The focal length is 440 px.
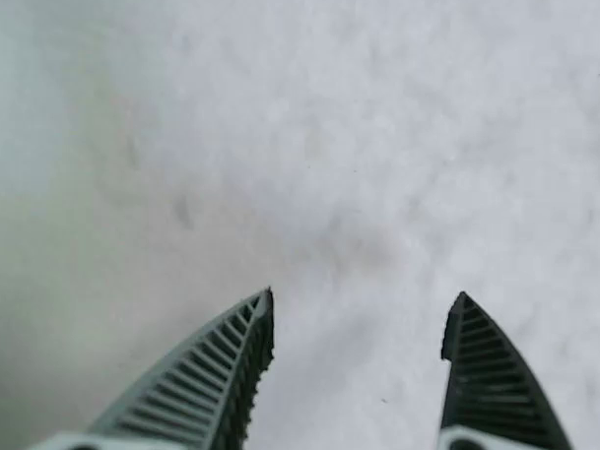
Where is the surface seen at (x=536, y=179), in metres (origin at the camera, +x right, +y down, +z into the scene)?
(0.074, -0.014, 0.141)

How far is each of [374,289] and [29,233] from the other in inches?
4.78

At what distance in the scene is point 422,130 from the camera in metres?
0.14

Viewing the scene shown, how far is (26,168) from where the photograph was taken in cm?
15.6

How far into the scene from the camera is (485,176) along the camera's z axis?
14.2 centimetres

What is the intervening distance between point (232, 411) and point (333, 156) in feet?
0.29

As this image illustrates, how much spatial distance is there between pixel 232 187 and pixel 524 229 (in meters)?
0.10

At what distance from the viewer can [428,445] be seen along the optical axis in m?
0.14

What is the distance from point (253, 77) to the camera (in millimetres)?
149

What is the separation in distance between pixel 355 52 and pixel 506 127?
54 mm

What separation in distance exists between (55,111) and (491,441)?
161 millimetres

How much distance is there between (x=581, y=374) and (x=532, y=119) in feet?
0.27

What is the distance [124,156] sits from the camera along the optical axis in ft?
0.50

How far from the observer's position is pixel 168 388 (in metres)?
0.09

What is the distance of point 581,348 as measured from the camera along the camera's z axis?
0.459 feet

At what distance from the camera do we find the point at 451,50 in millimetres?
143

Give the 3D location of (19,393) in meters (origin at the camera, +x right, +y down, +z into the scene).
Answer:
(-0.099, 0.059, 0.157)

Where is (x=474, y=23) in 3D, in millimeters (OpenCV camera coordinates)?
(56, -64, 142)
